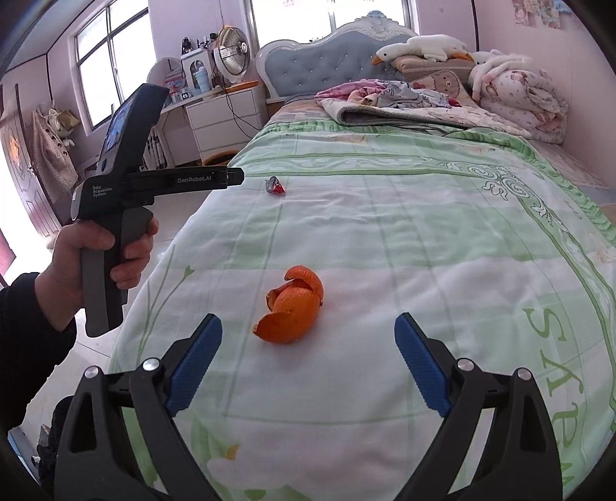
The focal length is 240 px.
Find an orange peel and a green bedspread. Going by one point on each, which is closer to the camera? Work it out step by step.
Orange peel: pixel (293, 305), depth: about 17.2 cm
Green bedspread: pixel (461, 230), depth: about 25.8 cm
Comparison: 17.2 < 25.8
Answer: orange peel
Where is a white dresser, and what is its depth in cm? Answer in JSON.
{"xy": [216, 133], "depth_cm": 161.0}
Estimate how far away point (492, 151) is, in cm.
50.1
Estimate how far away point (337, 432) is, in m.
0.119
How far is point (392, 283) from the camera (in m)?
0.214
